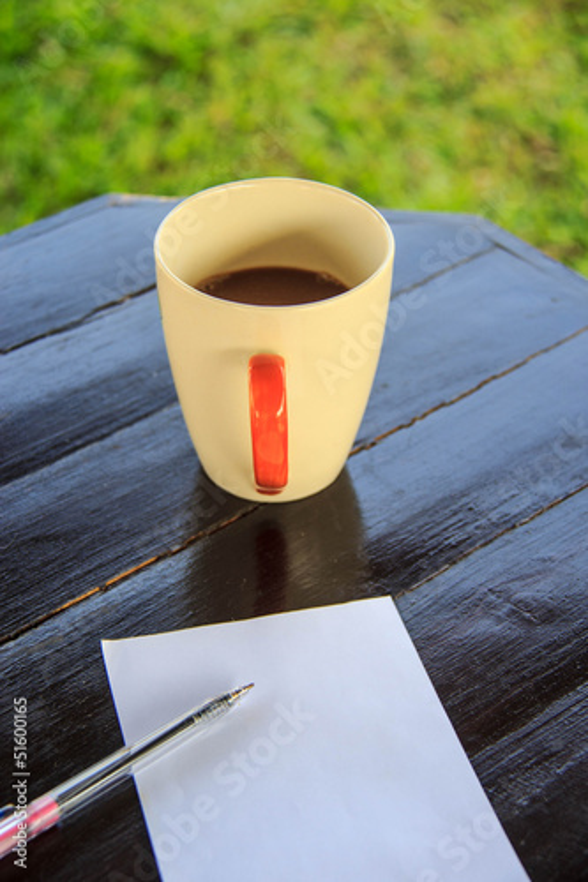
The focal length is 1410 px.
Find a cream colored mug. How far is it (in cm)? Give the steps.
Pixel: (272, 351)
Edges: (272, 500), (276, 179)
Size in pixels = sqrt((276 - 272)**2 + (500 - 179)**2) = 321 px
Actual size ~ 11.8 cm
Distance from the camera = focal length * actual size / size in pixels = 1410 * 11.8 / 321 = 51.8 cm
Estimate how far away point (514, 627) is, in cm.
50.9
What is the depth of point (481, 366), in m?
0.613
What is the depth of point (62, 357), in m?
0.612
